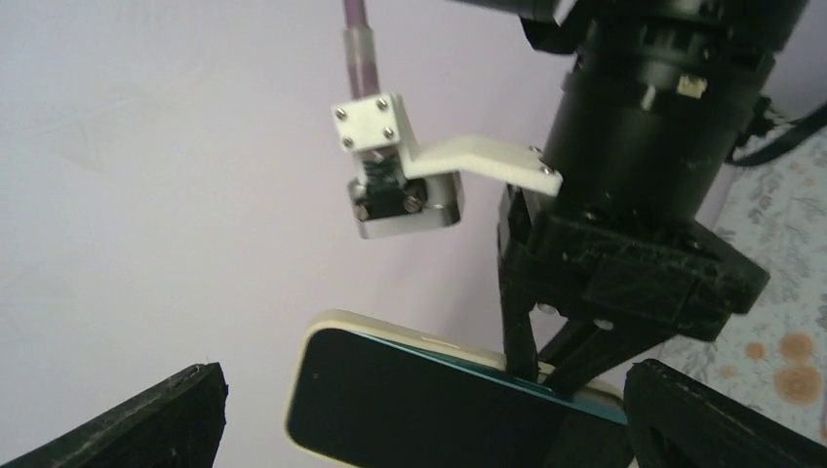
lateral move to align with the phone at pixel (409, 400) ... left 0.5 centimeters
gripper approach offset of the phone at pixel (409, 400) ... 6.5 centimeters
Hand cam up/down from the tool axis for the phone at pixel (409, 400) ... down
